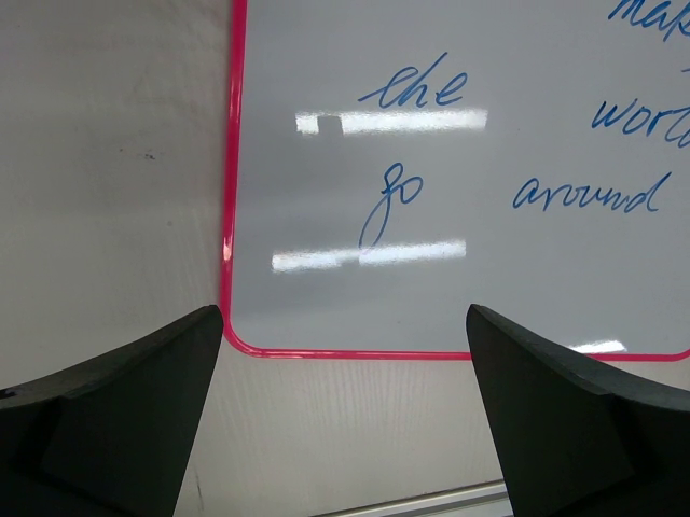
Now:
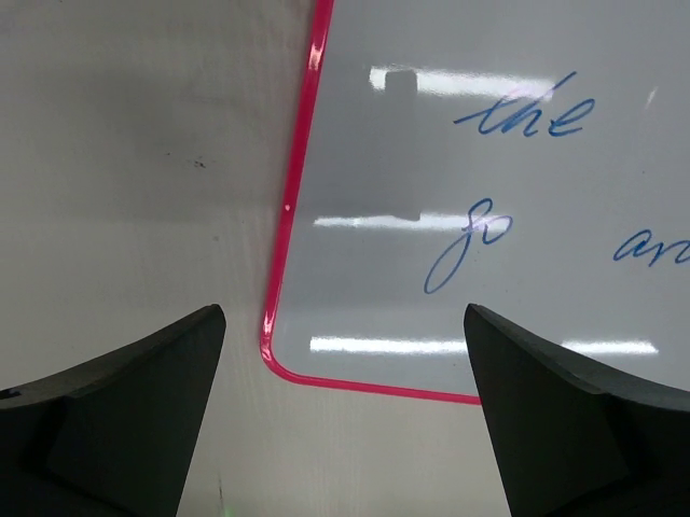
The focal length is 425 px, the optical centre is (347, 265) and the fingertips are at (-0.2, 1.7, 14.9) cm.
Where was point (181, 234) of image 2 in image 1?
[138, 223]
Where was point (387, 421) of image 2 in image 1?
[351, 388]
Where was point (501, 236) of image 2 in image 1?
[416, 195]
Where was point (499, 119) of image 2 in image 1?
[394, 94]
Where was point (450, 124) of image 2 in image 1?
[355, 102]
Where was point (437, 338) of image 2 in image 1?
[381, 298]
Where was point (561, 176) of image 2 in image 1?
[454, 138]
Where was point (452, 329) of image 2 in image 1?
[392, 286]
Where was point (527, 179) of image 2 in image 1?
[427, 143]
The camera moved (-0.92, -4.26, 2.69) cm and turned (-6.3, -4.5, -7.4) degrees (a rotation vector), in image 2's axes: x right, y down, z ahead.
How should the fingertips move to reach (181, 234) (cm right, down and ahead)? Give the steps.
Match in image 1: (138, 223)
Lens distortion: small
Without the rotation = (138, 223) rotated by (6.3, 4.5, 7.4) degrees = (184, 153)
Shift in y = 153 - 234 = -81 px
Pixels from centre = 153 - 265 = -112 px
Depth = (focal length * move down - pixels from centre * move ahead) / shift = (425 * (-4.26) - (-112) * 2.69) / (-81) = (-1810.5 - (-301.28)) / (-81) = -1509.22 / (-81) = 18.6 cm
Right of the camera = (x - centre x) * depth / focal length = (181 - 347) * 18.6 / 425 = -7.3 cm
Down from the camera = (y - centre y) * depth / focal length = (234 - 265) * 18.6 / 425 = -1.4 cm
From the fingertips = (right, down, depth) - fingertips = (-7.3, -1.4, 18.6) - (-0.2, 1.7, 14.9) = (-7.1, -3.1, 3.7) cm
Between the fingers? no
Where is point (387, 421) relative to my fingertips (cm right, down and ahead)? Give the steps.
Match in image 1: (351, 388)
Lens distortion: small
Without the rotation = (351, 388) rotated by (6.3, 4.5, 7.4) degrees = (371, 341)
Shift in y = 341 - 421 = -80 px
Pixels from centre = 341 - 265 = 76 px
Depth = (focal length * move down - pixels from centre * move ahead) / shift = (425 * (-4.26) - 76 * 2.69) / (-80) = (-1810.5 - 204.44) / (-80) = -2014.94 / (-80) = 25.2 cm
Right of the camera = (x - centre x) * depth / focal length = (387 - 347) * 25.2 / 425 = 2.4 cm
Down from the camera = (y - centre y) * depth / focal length = (421 - 265) * 25.2 / 425 = 9.2 cm
From the fingertips = (right, down, depth) - fingertips = (2.4, 9.2, 25.2) - (-0.2, 1.7, 14.9) = (2.6, 7.5, 10.3) cm
Between the fingers? no
